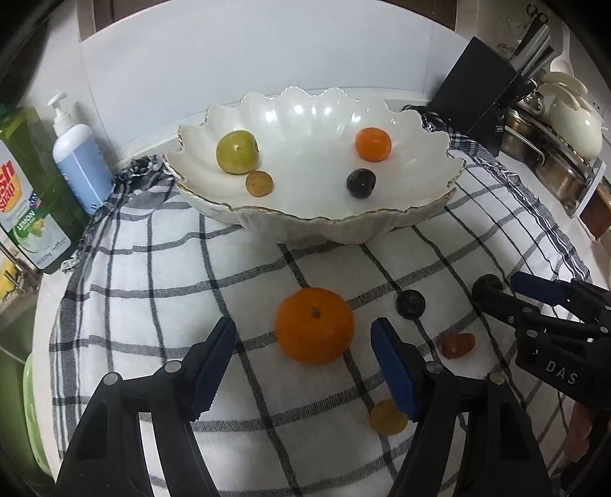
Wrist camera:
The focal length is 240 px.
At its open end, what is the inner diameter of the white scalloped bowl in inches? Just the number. 10.8
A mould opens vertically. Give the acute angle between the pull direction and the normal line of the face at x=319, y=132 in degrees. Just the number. 27
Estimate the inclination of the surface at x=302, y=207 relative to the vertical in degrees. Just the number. 88
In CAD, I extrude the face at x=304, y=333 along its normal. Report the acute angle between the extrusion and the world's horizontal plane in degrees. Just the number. 60
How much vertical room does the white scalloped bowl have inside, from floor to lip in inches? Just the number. 2.5
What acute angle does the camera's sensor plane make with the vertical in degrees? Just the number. 52
